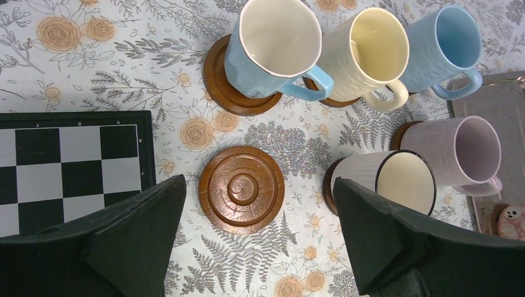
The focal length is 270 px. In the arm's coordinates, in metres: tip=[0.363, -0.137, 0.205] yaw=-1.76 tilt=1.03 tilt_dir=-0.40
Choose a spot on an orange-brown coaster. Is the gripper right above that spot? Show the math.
Orange-brown coaster: at (241, 184)
Where the gripper would land: (211, 184)
Error right in the image ≈ 0.038 m
Error up in the image ≈ 0.001 m
Image right, in the arm's axes = (cos(yaw), sin(yaw)) = (cos(-1.76), sin(-1.76)) = (-0.188, -0.982)
Image up, in the arm's axes = (-sin(yaw), cos(yaw)) = (0.982, -0.188)
Move = error right * image right + error up * image up = 0.038 * (-0.188, -0.982) + 0.001 * (0.982, -0.188) = (-0.006, -0.038) m
Goal = tip + move = (0.363, -0.137) + (-0.006, -0.038) = (0.357, -0.175) m
Distance to move = sqrt((-0.006)^2 + (-0.038)^2) = 0.038 m
Lined up (within 0.02 m)? 0.038 >= 0.02, so no
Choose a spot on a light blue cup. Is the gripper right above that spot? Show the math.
Light blue cup: at (443, 35)
Where the gripper would land: (211, 184)
Error right in the image ≈ 0.329 m
Error up in the image ≈ 0.224 m
Image right, in the arm's axes = (cos(yaw), sin(yaw)) = (cos(-1.76), sin(-1.76)) = (-0.188, -0.982)
Image up, in the arm's axes = (-sin(yaw), cos(yaw)) = (0.982, -0.188)
Move = error right * image right + error up * image up = 0.329 * (-0.188, -0.982) + 0.224 * (0.982, -0.188) = (0.158, -0.365) m
Goal = tip + move = (0.363, -0.137) + (0.158, -0.365) = (0.521, -0.502) m
Distance to move = sqrt(0.158^2 + (-0.365)^2) = 0.398 m
Lined up (within 0.02 m)? 0.398 >= 0.02, so no
